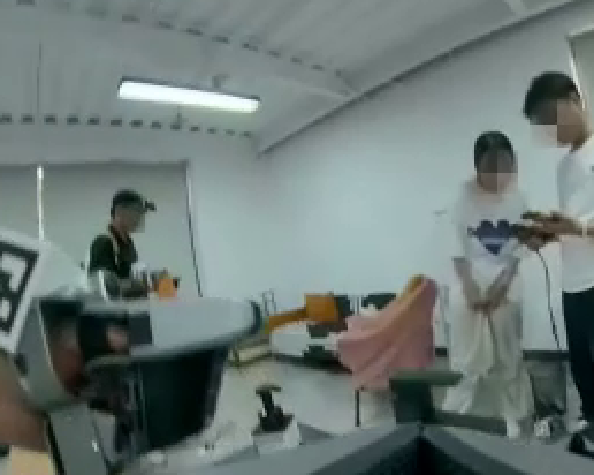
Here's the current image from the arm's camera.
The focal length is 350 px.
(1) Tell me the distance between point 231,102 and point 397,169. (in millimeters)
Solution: Roughly 1738 mm
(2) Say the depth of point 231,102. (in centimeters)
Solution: Roughly 316.8 cm
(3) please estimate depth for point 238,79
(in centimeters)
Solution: Roughly 359.5 cm
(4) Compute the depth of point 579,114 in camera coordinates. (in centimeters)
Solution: Roughly 99.4 cm
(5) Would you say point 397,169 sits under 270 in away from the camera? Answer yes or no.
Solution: Yes
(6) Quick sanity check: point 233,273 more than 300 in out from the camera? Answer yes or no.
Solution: No
